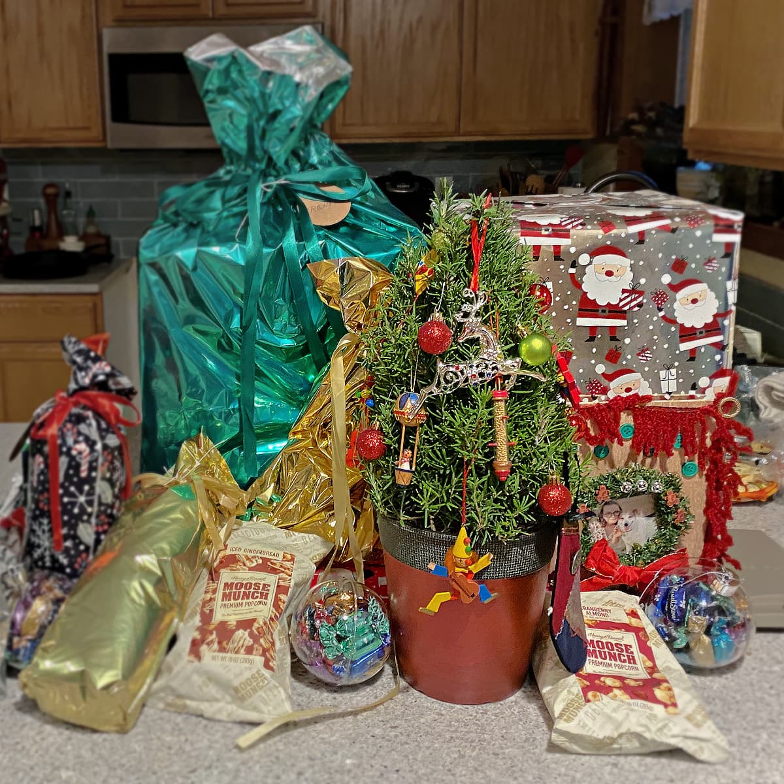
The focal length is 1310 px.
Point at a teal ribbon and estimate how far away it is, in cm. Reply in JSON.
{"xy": [290, 260], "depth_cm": 144.5}
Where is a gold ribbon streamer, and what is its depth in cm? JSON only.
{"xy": [338, 539], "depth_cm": 140.9}
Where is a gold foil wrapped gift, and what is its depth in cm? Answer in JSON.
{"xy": [313, 423], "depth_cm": 146.0}
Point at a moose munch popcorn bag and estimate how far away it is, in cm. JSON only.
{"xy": [240, 628], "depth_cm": 127.0}
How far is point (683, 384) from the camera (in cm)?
141.7
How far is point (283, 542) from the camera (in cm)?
140.4
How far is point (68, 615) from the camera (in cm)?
119.0
